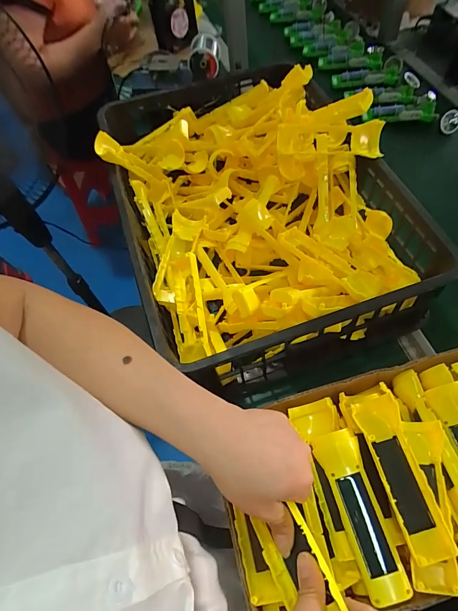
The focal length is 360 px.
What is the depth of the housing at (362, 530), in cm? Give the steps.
Edge pixels: (329, 433), (392, 606)
Physical size ≈ 18.6 cm
Apparent size = √((392 - 329)² + (606 - 433)²) = 184 px
Depth = focal length × physical size / apparent size = 360 × 18.6 / 184 = 36.4 cm
